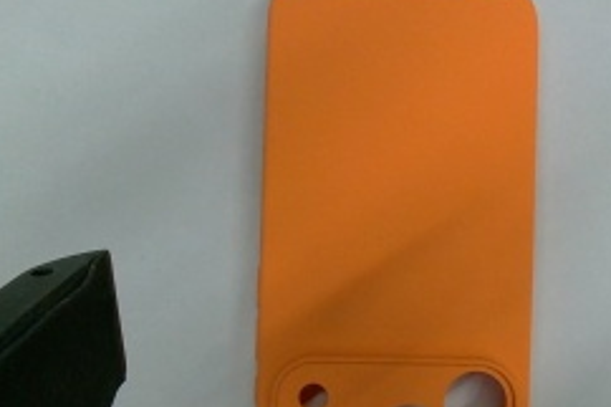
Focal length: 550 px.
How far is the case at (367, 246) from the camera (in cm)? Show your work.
True size ≈ 7.5 cm
Edges: (262, 243), (532, 251)
Size in pixels = √((532 - 262)² + (251 - 243)²) = 270 px
Depth = focal length · true size / size in pixels = 550 · 7.5 / 270 = 15.3 cm
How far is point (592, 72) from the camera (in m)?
0.164
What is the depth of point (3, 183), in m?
0.157
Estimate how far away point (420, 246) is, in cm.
15.1
